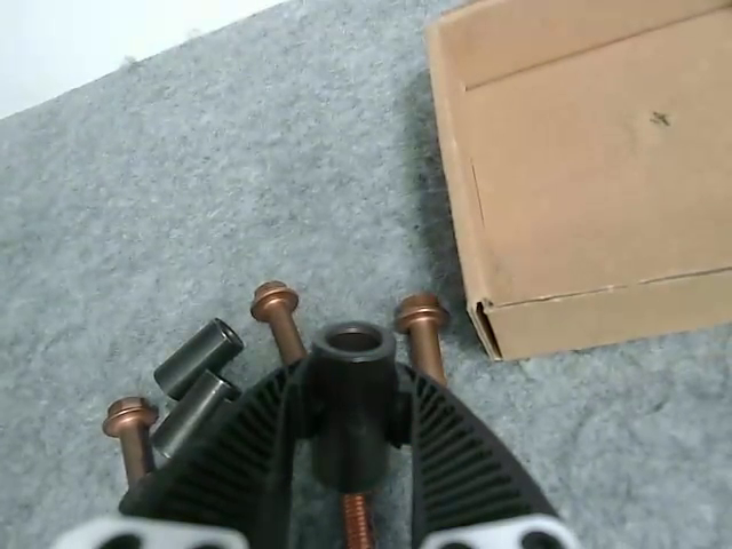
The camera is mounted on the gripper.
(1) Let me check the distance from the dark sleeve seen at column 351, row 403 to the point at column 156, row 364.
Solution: 154 millimetres
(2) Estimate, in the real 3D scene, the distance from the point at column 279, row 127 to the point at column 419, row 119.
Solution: 89 millimetres
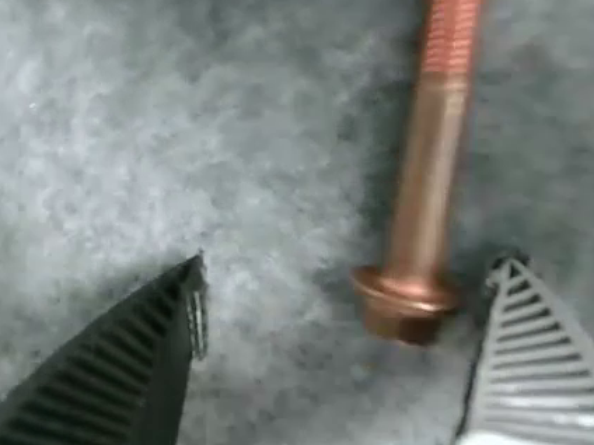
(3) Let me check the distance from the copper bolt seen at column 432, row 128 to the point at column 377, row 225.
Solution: 24 millimetres
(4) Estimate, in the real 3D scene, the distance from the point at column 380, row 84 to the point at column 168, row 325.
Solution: 60 millimetres
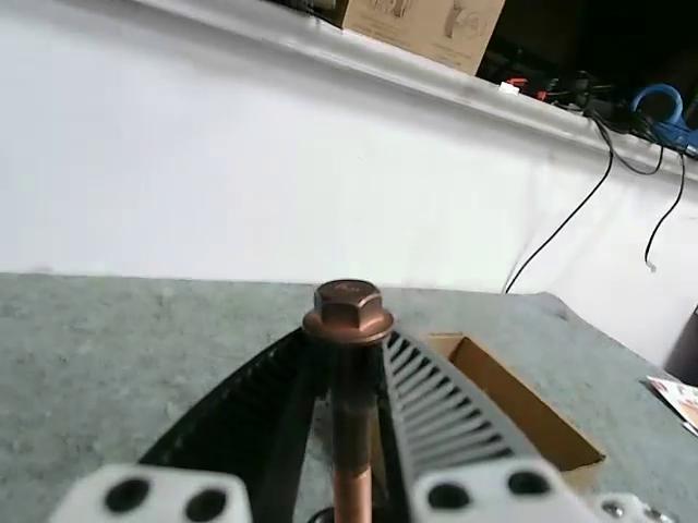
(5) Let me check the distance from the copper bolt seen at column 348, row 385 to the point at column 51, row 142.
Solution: 381 millimetres
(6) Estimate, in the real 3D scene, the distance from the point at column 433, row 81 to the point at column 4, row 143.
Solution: 388 millimetres
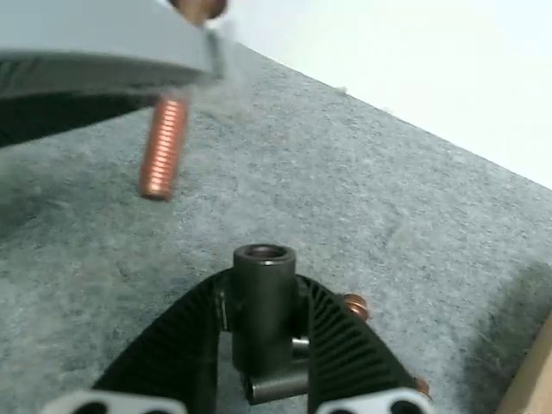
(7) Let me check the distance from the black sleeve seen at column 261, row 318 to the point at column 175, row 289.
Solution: 123 millimetres
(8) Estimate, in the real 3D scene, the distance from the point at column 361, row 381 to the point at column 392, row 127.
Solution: 381 millimetres
